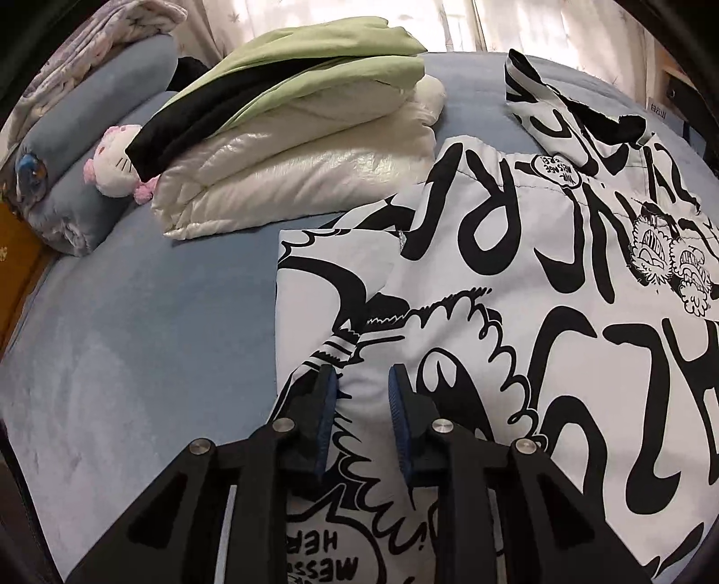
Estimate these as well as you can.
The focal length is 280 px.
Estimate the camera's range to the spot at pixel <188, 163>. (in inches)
Roughly 7.0 in.

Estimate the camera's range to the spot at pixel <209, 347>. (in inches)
Roughly 6.8 in.

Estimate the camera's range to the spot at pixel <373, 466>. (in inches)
Roughly 3.8 in.

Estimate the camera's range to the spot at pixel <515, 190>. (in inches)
Roughly 5.8 in.

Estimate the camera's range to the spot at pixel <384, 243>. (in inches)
Roughly 6.1 in.

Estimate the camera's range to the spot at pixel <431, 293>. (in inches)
Roughly 5.1 in.

